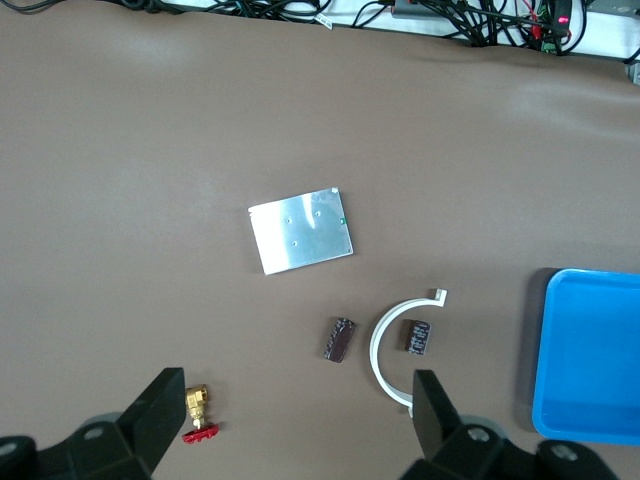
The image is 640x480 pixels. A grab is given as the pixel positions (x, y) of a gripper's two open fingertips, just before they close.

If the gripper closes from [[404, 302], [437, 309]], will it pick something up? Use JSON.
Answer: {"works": false, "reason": "misses"}

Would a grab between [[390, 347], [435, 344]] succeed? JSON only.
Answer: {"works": true}

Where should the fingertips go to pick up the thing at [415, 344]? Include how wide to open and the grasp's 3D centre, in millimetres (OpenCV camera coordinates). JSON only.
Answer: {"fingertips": [[399, 332], [431, 337]], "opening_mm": 50, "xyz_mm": [142, 139, 596]}

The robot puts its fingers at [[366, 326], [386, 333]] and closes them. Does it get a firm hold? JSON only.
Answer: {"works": true}

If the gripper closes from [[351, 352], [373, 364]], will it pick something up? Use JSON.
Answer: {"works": false, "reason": "finger_hits_object"}

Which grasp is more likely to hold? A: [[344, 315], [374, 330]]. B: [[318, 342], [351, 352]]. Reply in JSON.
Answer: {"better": "B", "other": "finger_hits_object"}

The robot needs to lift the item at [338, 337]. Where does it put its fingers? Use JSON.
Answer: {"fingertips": [[324, 331], [353, 343]]}

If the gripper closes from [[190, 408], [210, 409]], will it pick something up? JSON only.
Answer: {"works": true}

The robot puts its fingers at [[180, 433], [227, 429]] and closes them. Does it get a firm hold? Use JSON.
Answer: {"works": true}

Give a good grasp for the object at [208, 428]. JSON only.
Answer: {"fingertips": [[188, 410], [212, 413]]}

